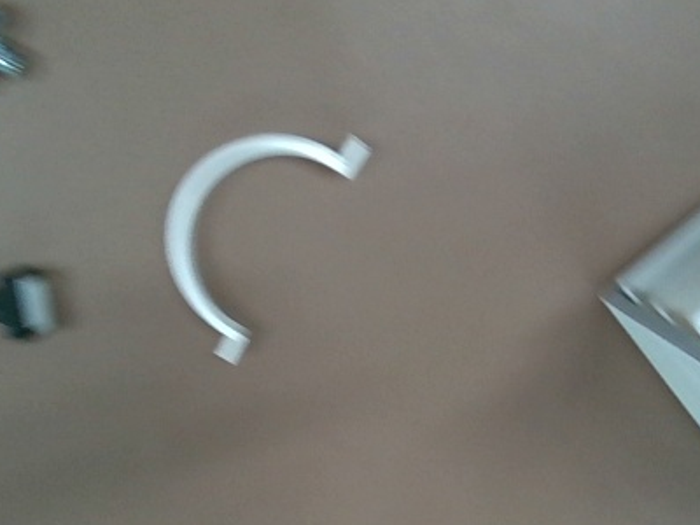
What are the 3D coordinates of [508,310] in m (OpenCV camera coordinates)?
(0.133, 0.041, 0.561)

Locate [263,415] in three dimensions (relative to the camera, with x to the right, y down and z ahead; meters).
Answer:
(-0.072, 0.129, 0.568)

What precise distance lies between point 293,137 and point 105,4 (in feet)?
0.50

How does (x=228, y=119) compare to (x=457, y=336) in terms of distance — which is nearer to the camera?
(x=228, y=119)

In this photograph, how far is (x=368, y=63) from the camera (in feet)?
1.70

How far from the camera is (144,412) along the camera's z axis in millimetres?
561

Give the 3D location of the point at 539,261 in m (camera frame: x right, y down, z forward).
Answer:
(0.158, -0.001, 0.554)

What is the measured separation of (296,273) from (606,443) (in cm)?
32.0

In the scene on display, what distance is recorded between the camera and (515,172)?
0.54 meters

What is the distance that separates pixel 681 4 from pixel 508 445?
1.268ft

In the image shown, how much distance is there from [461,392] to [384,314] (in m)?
0.10

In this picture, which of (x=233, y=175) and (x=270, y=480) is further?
(x=270, y=480)

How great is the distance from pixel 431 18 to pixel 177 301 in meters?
0.29

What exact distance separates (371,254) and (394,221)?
32 mm

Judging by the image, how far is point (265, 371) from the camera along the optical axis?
56.0cm

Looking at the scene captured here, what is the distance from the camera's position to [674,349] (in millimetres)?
438

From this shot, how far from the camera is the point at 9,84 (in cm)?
50.7

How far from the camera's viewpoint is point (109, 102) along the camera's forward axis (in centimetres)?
51.3

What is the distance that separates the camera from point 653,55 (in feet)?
1.72

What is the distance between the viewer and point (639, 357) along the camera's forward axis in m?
0.57

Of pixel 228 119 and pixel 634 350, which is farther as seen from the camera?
pixel 634 350
